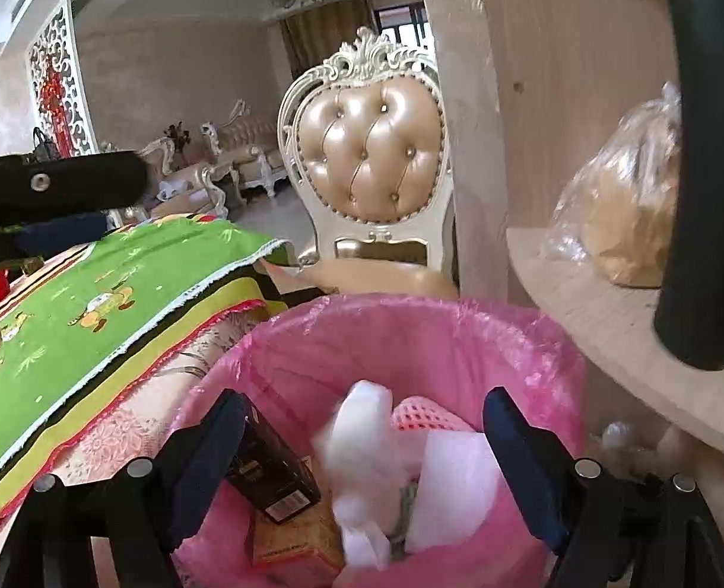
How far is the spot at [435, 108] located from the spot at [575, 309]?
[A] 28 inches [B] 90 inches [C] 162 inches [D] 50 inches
[A] 28 inches
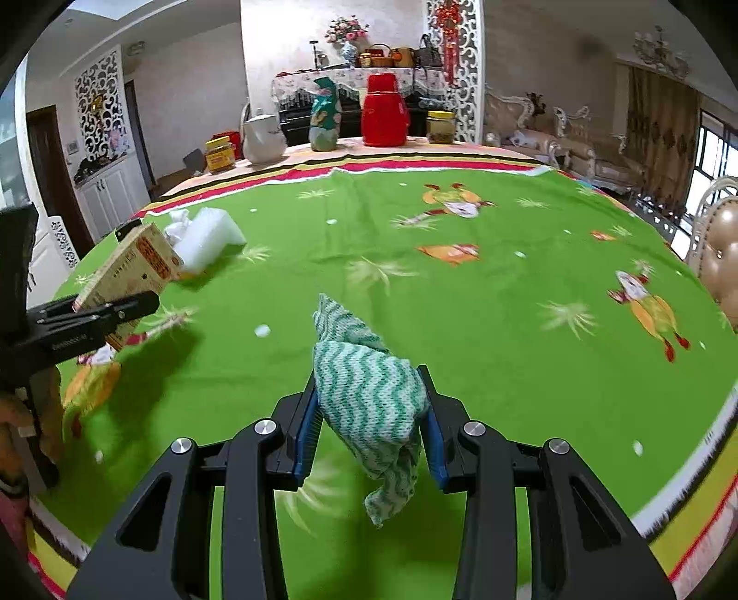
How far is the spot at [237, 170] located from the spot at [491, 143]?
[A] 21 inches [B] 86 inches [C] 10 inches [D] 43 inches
[B] 86 inches
